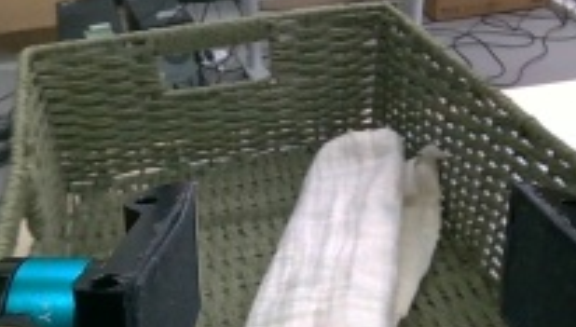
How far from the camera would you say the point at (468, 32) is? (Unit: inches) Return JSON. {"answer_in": 97.0}
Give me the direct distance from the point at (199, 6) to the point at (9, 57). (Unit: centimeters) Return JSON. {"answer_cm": 85.0}
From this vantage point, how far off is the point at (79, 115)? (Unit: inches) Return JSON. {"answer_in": 17.3}
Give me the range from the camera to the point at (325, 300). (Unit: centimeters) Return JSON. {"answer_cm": 31.5}
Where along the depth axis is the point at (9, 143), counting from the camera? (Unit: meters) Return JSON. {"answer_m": 1.850}
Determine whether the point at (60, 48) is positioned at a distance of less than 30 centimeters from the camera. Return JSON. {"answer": false}
